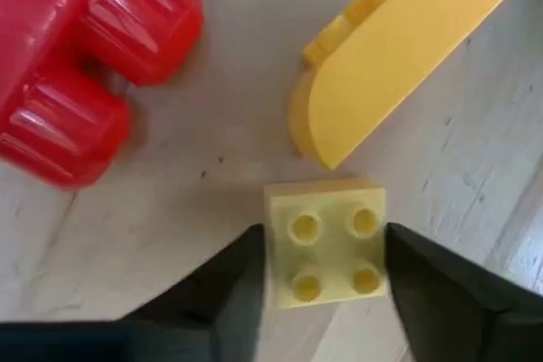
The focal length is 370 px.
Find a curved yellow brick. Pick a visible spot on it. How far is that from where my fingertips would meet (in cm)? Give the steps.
Where the fingertips would meet: at (334, 245), depth ≈ 10.9 cm
Curved yellow brick: at (391, 59), depth ≈ 8.3 cm
Ahead = object depth - fingertip depth = 8.3 - 10.9 = -2.6 cm
Right of the fingertips ≈ 1.0 cm
Down from the fingertips ≈ -4.6 cm
Distance = sqrt(ahead^2 + right^2 + down^2) = sqrt((-2.6)^2 + 1.0^2 + (-4.6)^2) = 5.4 cm
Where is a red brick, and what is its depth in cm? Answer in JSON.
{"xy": [49, 82], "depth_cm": 7.7}
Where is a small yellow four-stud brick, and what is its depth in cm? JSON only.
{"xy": [322, 253], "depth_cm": 10.0}
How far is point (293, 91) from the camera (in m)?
0.111
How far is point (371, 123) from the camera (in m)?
0.085
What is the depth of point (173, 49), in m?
0.085
